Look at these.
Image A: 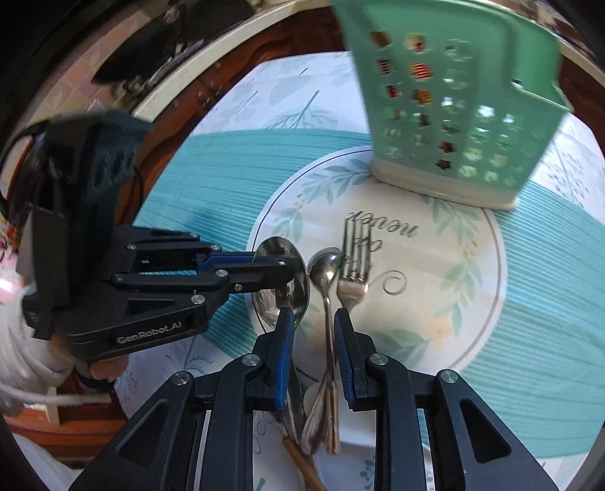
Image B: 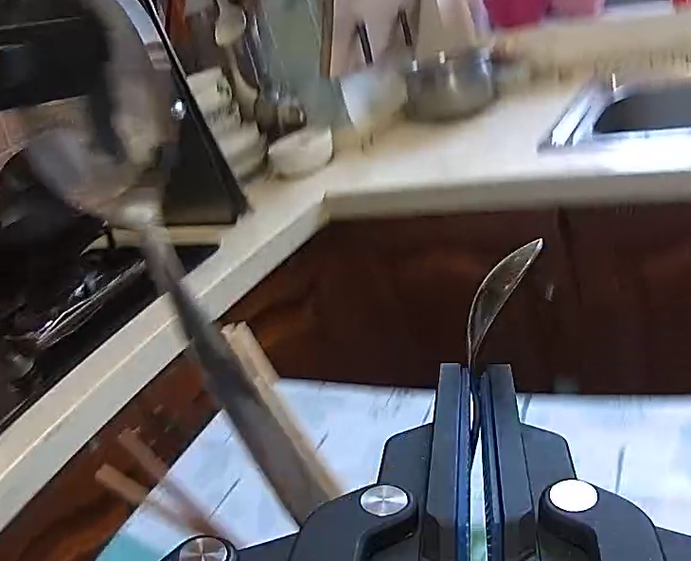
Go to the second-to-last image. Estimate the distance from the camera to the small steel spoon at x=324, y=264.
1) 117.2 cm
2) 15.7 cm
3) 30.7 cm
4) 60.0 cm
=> 2) 15.7 cm
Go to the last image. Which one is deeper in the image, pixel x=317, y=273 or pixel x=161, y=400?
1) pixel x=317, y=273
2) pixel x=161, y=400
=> 1) pixel x=317, y=273
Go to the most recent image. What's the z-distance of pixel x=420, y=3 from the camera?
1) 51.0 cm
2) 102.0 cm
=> 2) 102.0 cm
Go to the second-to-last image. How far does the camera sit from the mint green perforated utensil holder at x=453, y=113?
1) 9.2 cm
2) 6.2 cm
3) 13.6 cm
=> 1) 9.2 cm
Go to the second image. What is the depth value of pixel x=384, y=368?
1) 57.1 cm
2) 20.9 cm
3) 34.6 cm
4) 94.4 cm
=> 4) 94.4 cm
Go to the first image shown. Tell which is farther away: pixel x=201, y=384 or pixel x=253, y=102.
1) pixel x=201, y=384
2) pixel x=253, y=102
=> 2) pixel x=253, y=102
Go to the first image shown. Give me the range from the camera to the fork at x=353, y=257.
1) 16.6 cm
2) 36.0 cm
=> 1) 16.6 cm
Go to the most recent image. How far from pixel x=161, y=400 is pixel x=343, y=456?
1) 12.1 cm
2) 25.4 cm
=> 2) 25.4 cm
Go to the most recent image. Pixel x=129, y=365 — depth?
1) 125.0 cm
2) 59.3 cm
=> 2) 59.3 cm
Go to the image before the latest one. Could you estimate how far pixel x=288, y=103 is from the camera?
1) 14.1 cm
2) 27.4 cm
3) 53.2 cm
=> 2) 27.4 cm
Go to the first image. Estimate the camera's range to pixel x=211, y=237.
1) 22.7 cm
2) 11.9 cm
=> 1) 22.7 cm
